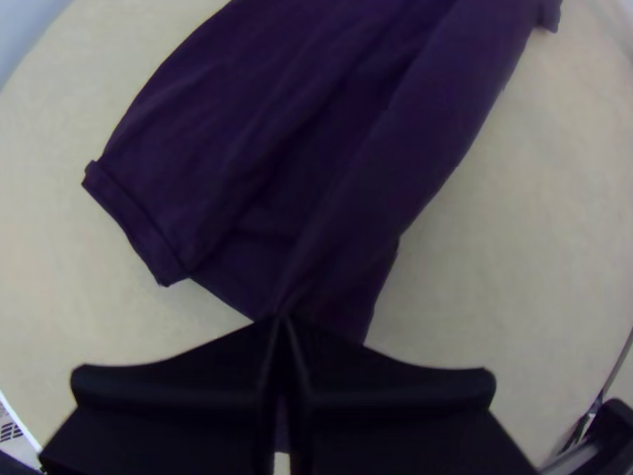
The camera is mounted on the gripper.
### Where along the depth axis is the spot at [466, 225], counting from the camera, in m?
0.192

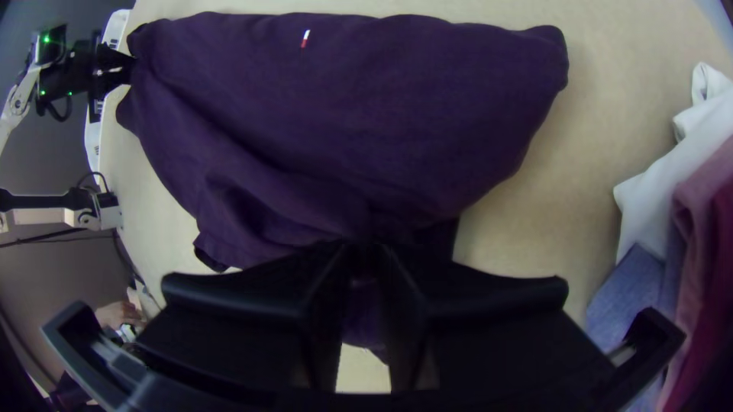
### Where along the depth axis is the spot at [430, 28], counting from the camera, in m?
0.107

